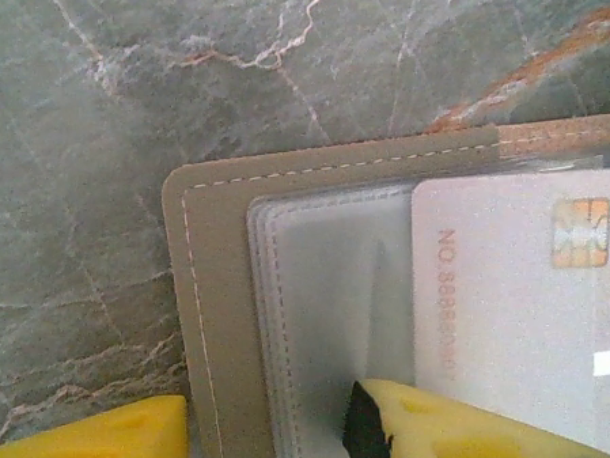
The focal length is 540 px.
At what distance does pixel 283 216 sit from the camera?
0.089 metres

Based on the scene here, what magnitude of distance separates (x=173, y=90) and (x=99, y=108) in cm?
1.2

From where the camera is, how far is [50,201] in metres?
0.084

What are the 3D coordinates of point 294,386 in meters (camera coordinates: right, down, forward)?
(-0.002, 0.028, 0.097)

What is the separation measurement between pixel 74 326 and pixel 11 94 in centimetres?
4.0

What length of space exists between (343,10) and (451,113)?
0.026 m

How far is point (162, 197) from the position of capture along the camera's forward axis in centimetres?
8.8

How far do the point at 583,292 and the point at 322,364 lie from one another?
47 mm

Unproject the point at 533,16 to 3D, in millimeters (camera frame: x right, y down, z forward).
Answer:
(39, -36, 93)

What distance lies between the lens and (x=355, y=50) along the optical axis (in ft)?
0.289

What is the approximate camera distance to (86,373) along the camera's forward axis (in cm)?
9.4

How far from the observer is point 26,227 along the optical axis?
8.5 centimetres

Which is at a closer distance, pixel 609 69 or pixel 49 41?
pixel 49 41

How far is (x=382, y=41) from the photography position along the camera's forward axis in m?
0.089

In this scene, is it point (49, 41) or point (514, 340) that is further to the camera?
point (514, 340)

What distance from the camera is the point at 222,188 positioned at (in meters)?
0.089
